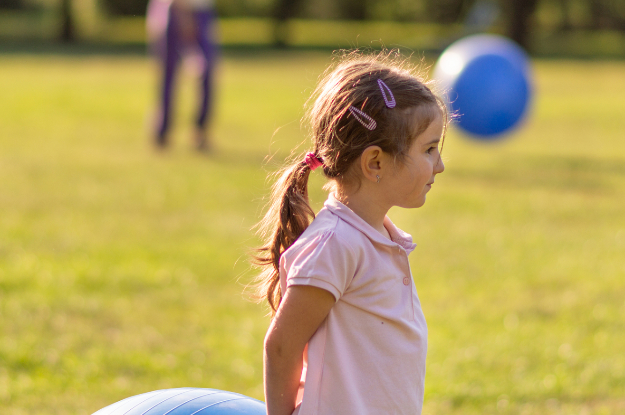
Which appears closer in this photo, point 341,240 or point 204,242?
point 341,240

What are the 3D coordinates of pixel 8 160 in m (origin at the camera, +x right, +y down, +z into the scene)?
(-3.29, -0.51, 10.87)

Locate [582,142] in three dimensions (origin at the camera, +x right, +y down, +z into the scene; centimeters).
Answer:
(377, -91, 1430)

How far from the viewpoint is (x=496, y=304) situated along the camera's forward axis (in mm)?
6281

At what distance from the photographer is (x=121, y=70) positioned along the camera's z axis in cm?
2480

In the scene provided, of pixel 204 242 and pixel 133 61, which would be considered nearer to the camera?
pixel 204 242

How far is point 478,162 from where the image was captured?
1176cm

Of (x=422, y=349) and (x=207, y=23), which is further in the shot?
(x=207, y=23)

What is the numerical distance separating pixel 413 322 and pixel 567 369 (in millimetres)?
3011

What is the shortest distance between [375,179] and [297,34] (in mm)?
44807

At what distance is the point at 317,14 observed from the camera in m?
55.1

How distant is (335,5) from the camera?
54.1 metres

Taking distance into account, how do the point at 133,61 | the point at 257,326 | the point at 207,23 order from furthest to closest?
1. the point at 133,61
2. the point at 207,23
3. the point at 257,326

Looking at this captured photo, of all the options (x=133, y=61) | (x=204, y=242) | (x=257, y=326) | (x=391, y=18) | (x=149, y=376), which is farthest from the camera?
(x=391, y=18)

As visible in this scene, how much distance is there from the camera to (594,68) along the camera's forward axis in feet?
97.1

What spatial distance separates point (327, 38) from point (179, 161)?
34.0 metres

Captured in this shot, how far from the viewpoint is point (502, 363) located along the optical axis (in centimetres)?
528

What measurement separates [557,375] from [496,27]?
4294 cm

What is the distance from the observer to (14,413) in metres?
4.38

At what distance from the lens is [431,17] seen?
53469mm

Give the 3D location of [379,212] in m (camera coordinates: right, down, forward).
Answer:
(0.16, 0.01, 2.46)

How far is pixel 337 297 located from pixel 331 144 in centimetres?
39

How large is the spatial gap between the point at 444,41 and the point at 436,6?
13977 mm
